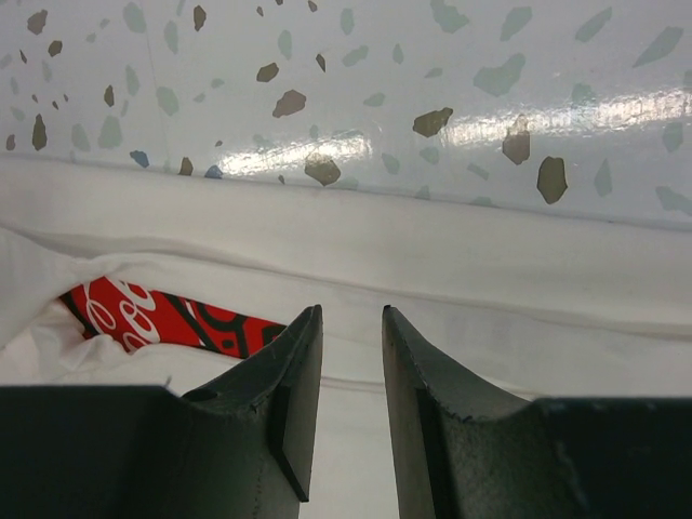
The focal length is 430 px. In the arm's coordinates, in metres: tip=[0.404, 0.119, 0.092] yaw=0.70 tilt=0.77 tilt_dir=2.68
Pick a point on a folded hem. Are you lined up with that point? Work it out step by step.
Folded hem: pixel (486, 269)
Going straight down, the gripper lands at: (406, 275)
Gap right in the image ≈ 0.039 m
Gap up in the image ≈ 0.005 m
Image right, in the arm's axes = (cos(yaw), sin(yaw)) = (cos(0.70), sin(0.70)) = (0.765, 0.644)
Image up, in the arm's axes = (-sin(yaw), cos(yaw)) = (-0.644, 0.765)
Move = gap right × image right + gap up × image up = 0.039 × (0.765, 0.644) + 0.005 × (-0.644, 0.765) = (0.027, 0.029) m
Target = tip + move = (0.404, 0.119) + (0.027, 0.029) = (0.431, 0.148) m
Length of the move = √(0.027² + 0.029²) = 0.040 m
Lined up (within 0.02 m)? 0.040 ≥ 0.02, so no
